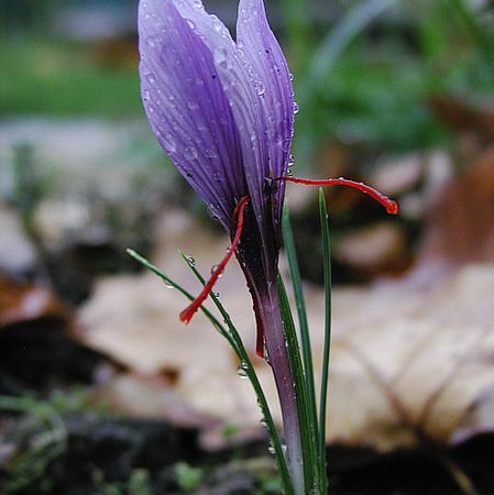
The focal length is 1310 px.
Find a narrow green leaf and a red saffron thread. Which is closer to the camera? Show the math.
Narrow green leaf: pixel (326, 325), depth ~ 26.0 cm
Red saffron thread: pixel (220, 266), depth ~ 23.3 cm
Depths: 23.3 < 26.0
Closer to the camera: red saffron thread
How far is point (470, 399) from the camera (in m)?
0.324
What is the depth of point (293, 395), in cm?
25.5
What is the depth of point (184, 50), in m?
0.231
